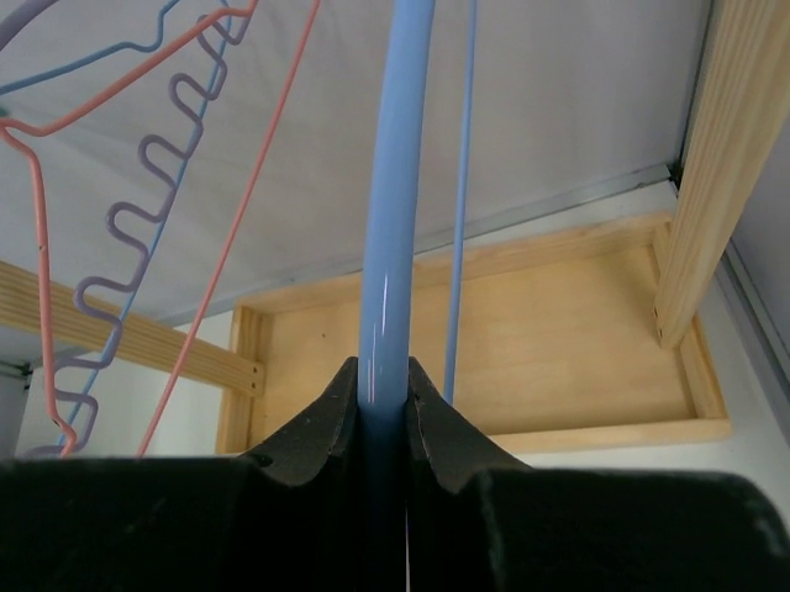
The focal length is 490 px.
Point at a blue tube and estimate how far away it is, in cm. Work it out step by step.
Pixel: (383, 382)
Edges: (361, 293), (410, 295)
Size in the image = sqrt((410 - 361)^2 + (295 - 293)^2) = 49 px
Real size ≈ 1.0 cm
Distance = focal length * real size / size in the image = 490 * 1.0 / 49 = 10.0 cm
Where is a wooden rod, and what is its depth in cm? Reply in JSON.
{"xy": [744, 104], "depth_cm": 21.6}
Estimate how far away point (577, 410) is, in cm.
52.1
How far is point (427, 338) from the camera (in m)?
0.62
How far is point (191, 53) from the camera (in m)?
0.42
